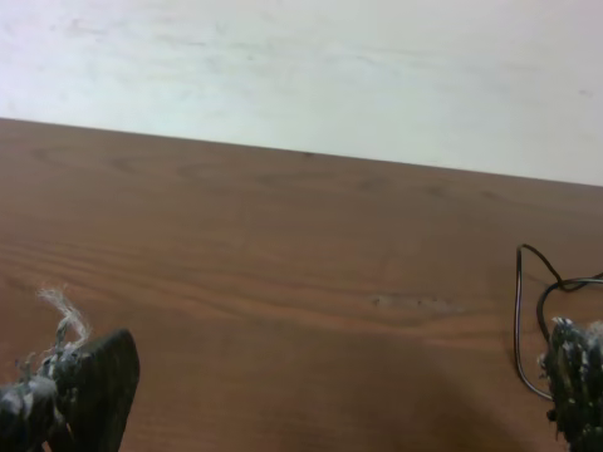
3D dist the point at (5, 34) to the point at (325, 371) ... 25.0 in
the point at (86, 374) distance from lens ... 3.1 in
Euclidean distance the point at (554, 187) to the point at (504, 104) ... 5.5 in
